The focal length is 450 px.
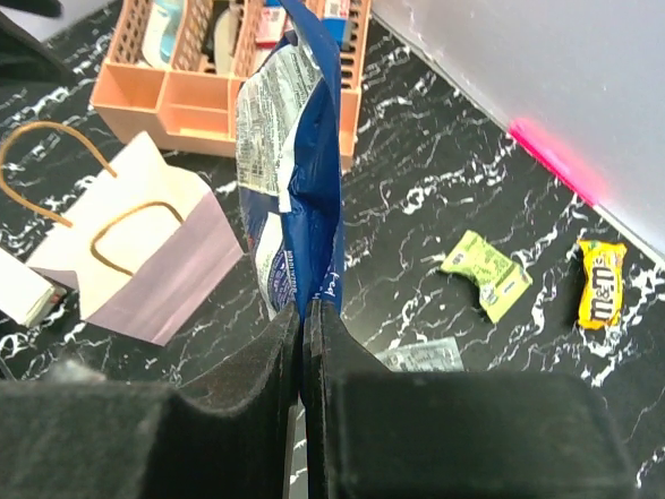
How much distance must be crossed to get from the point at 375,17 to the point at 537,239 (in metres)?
0.426

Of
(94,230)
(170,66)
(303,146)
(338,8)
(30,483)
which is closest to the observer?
(30,483)

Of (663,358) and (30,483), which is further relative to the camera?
(663,358)

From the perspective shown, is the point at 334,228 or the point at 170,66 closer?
the point at 334,228

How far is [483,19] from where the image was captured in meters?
0.588

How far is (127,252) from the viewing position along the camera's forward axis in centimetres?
36.3

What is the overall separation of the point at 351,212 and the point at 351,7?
1.133 feet

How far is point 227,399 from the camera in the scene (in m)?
0.069

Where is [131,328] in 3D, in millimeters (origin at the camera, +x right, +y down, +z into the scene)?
(-192, 76, 423)

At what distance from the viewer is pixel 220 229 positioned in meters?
0.455

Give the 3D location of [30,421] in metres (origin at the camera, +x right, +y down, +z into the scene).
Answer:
(-0.021, 0.012, 0.031)

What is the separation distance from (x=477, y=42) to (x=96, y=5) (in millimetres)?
588

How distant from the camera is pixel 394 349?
0.538 m

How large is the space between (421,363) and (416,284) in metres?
0.107

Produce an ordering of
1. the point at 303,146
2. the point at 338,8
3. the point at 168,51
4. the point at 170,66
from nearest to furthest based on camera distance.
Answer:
the point at 303,146
the point at 170,66
the point at 168,51
the point at 338,8

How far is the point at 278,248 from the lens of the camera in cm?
13.5

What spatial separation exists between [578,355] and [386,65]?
1.595ft

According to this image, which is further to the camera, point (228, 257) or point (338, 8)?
point (338, 8)

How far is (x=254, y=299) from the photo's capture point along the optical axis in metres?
0.556

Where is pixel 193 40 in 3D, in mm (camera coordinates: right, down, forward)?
(-196, -295, 628)

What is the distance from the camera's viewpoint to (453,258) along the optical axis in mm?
568

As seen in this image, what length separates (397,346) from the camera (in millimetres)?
540

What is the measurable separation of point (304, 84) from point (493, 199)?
0.542 meters
